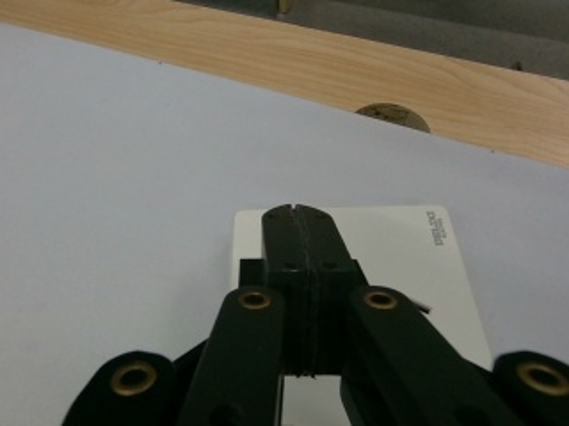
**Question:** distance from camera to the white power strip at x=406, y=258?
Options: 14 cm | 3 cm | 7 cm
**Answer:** 14 cm

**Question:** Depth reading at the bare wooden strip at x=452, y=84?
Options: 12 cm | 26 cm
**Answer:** 26 cm

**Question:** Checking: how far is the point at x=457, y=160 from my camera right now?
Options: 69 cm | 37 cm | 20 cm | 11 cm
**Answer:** 20 cm

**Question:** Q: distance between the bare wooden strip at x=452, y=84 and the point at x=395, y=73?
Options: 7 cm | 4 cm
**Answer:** 4 cm

